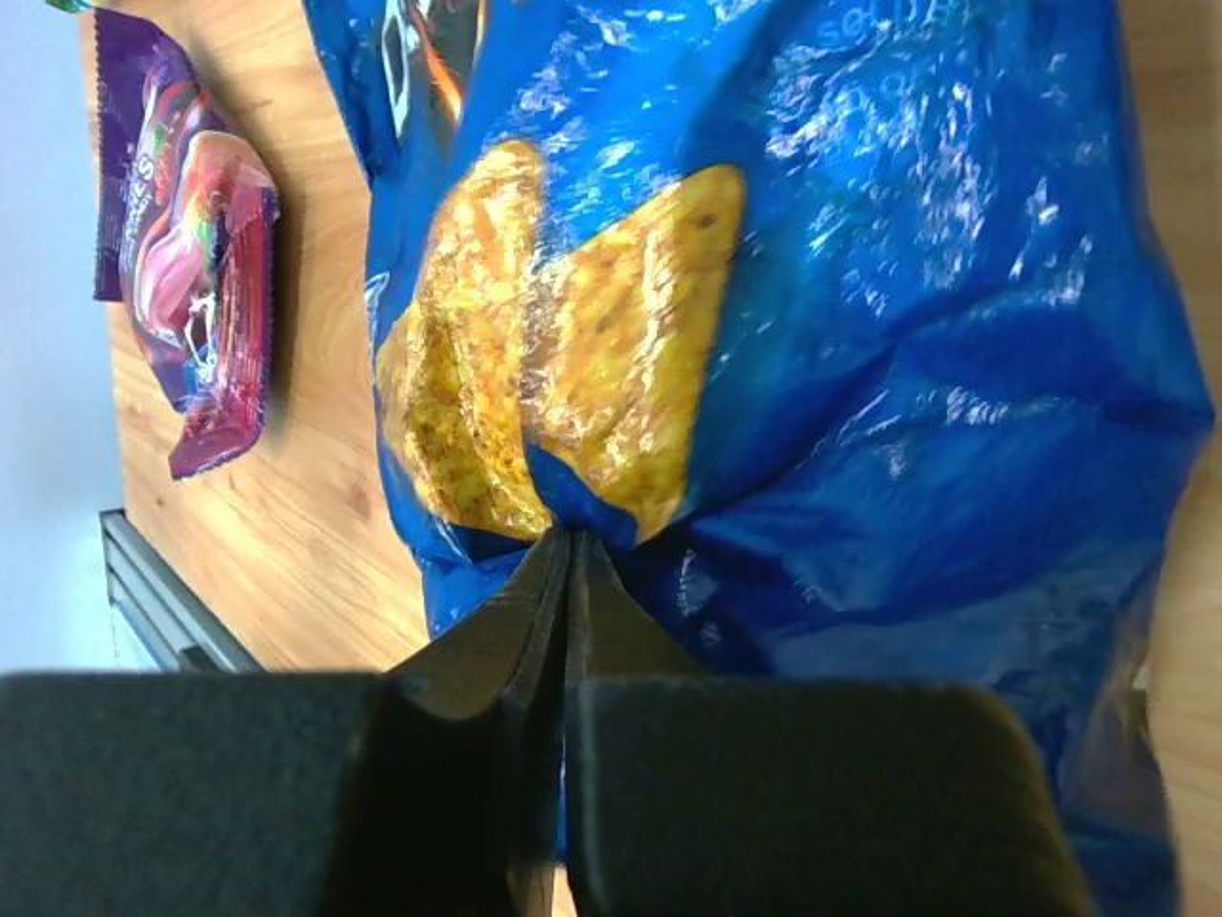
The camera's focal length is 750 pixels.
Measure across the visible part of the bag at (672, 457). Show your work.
Real size ~ 13.0 cm
Edge pixels: (380, 457), (1192, 457)
Apparent size = 1192 - 380 = 812 px
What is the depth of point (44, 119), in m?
0.481
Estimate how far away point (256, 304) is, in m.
0.261
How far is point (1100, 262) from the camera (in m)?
0.085
